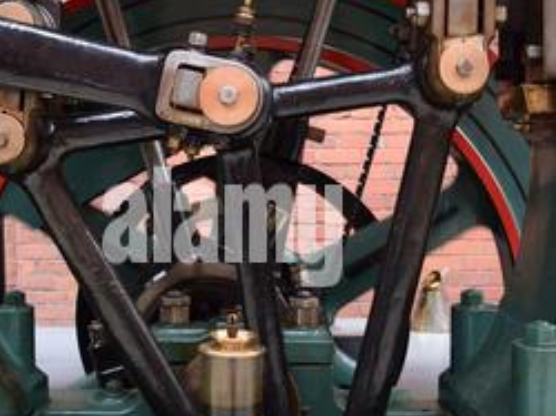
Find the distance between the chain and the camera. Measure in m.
5.0 m.

